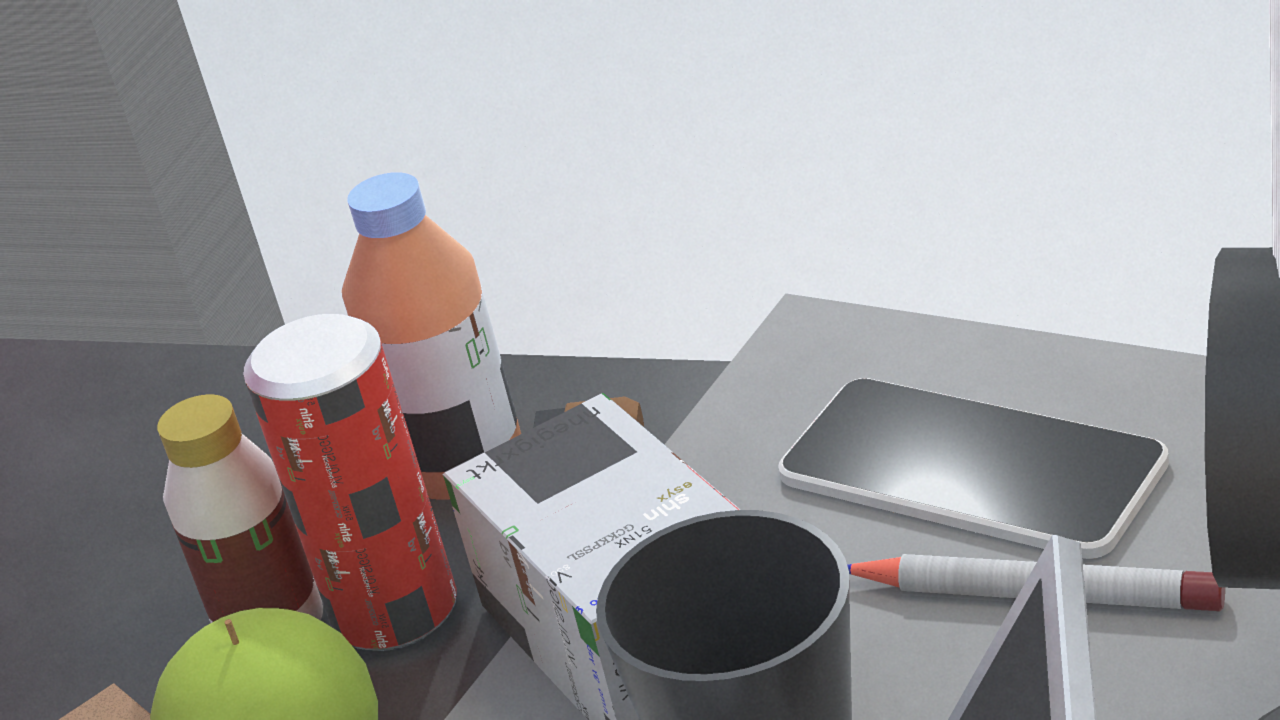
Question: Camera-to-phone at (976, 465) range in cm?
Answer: 94.3

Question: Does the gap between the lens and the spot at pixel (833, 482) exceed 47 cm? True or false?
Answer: true

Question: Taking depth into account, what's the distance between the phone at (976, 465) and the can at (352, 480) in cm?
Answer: 25.4

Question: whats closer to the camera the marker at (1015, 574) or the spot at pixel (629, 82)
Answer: marker at (1015, 574)

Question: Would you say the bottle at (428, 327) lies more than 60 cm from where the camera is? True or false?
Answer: true

